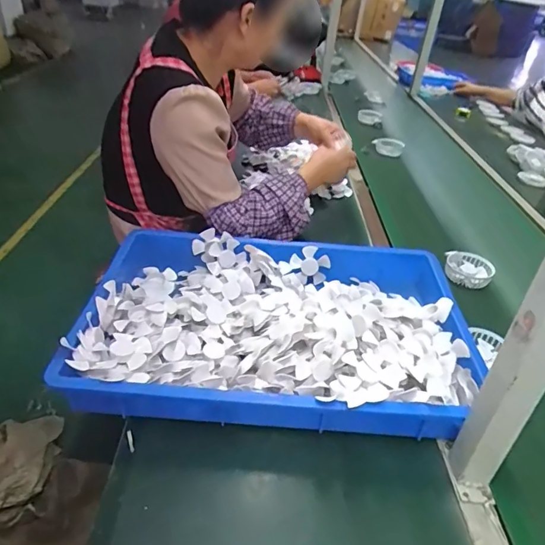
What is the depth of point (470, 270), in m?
0.894
